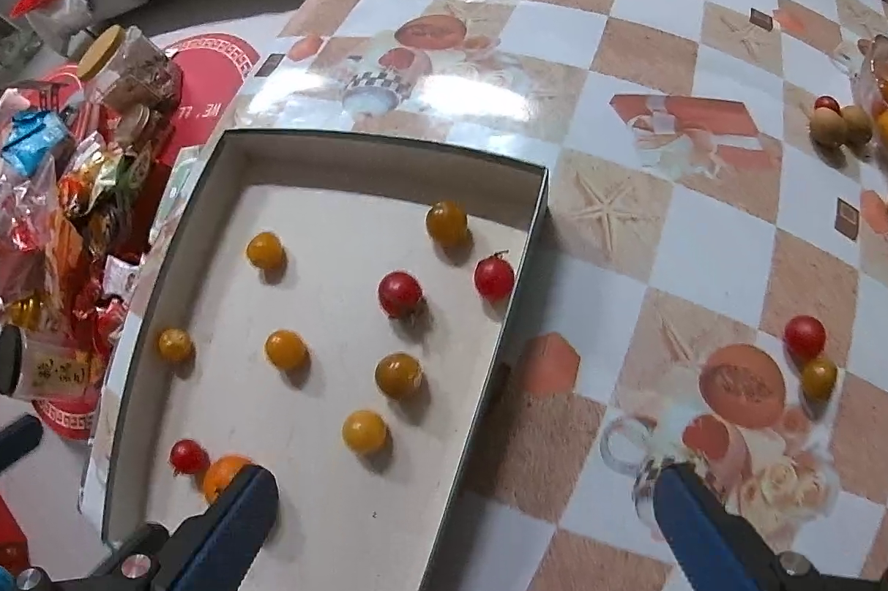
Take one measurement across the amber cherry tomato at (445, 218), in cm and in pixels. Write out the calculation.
Real size: about 2.3 cm
Opposite edges: (444, 200), (449, 246)
Apparent size = sqrt((449 - 444)^2 + (246 - 200)^2) = 46 px
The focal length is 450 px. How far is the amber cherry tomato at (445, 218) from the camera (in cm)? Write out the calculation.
Depth = focal length * real size / apparent size = 450 * 2.3 / 46 = 22.5 cm
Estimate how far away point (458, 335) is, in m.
0.22
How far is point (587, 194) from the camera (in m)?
0.23
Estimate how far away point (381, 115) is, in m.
0.26
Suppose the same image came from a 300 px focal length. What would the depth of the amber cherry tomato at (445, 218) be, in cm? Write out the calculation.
Depth = focal length * real size / apparent size = 300 * 2.3 / 46 = 15.0 cm
